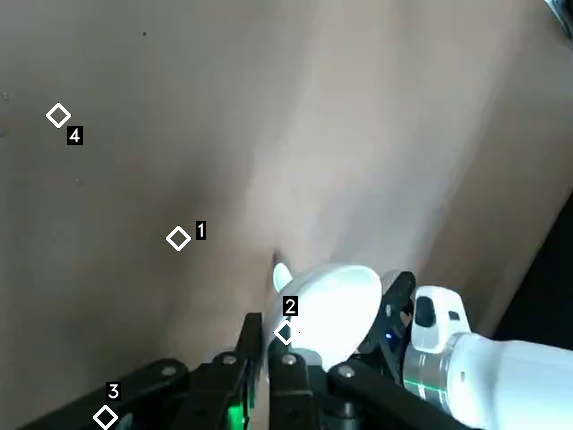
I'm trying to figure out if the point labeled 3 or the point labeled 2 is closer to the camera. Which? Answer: The point labeled 3
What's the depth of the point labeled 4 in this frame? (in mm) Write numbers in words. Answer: Two hundred ninety-four millimetres
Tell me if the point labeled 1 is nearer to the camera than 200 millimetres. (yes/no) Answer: No
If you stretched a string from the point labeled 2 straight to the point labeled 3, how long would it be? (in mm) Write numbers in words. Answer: Sixty-three millimetres
